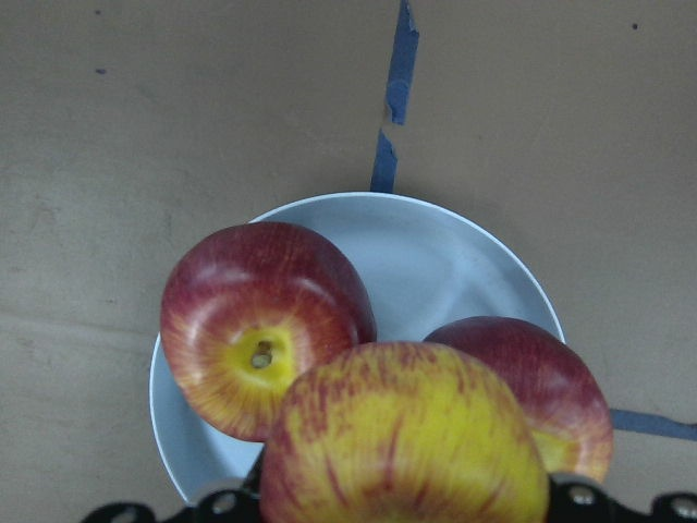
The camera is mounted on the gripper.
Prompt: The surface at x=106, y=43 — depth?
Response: 21.5 cm

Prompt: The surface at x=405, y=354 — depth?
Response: 11.9 cm

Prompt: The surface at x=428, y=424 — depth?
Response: 10.2 cm

